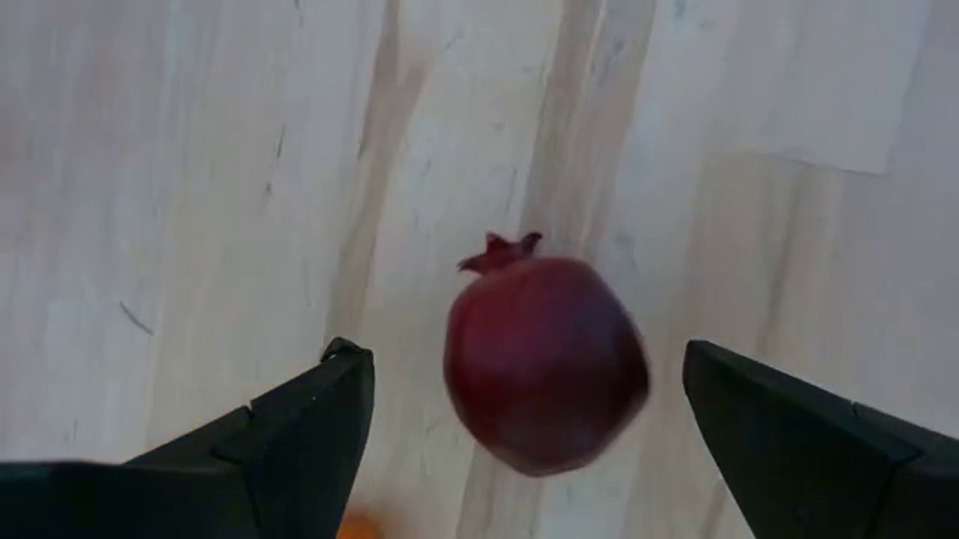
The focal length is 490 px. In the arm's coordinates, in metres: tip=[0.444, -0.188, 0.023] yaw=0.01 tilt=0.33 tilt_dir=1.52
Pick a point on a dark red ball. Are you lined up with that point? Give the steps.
Dark red ball: pixel (547, 360)
Spot straight below the gripper: (528, 358)
Offset right in the image ≈ 0.001 m
Offset up in the image ≈ 0.004 m
Image right, in the arm's axes = (cos(yaw), sin(yaw)) = (cos(0.01), sin(0.01)) = (1.000, 0.010)
Image up, in the arm's axes = (-sin(yaw), cos(yaw)) = (-0.010, 1.000)
Move = offset right × image right + offset up × image up = 0.001 × (1.000, 0.010) + 0.004 × (-0.010, 1.000) = (0.001, 0.004) m
Target = tip + move = (0.444, -0.188) + (0.001, 0.004) = (0.445, -0.184) m
Length of the move = √(0.001² + 0.004²) = 0.004 m
Lined up (within 0.02 m)? 0.004 < 0.02, so yes
